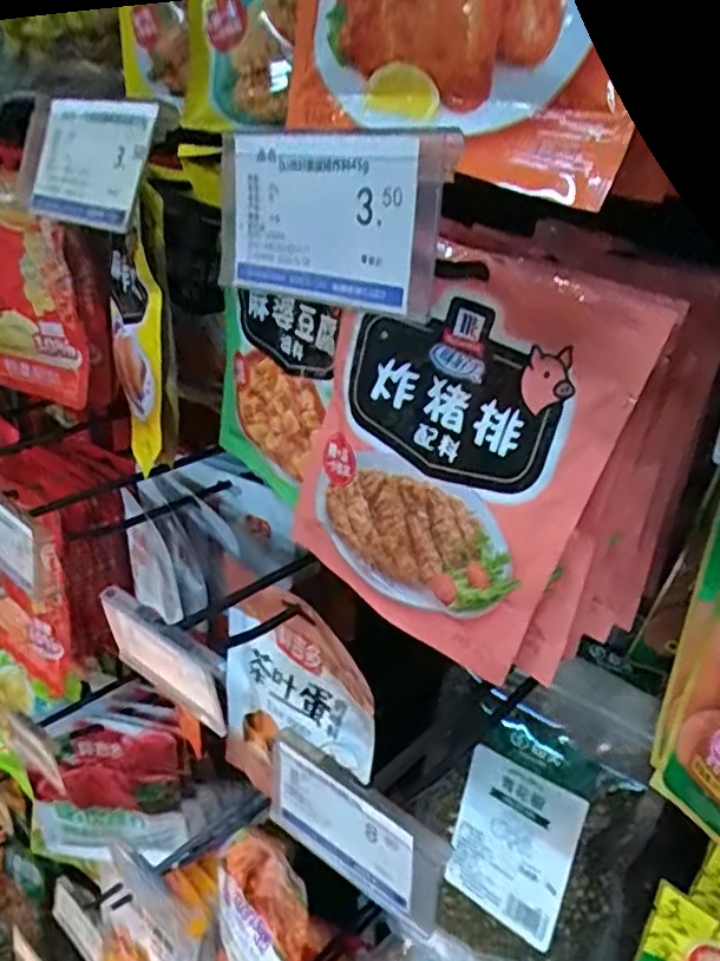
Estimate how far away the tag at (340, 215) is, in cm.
19.5
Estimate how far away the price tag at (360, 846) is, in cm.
27.8
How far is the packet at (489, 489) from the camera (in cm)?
29.3
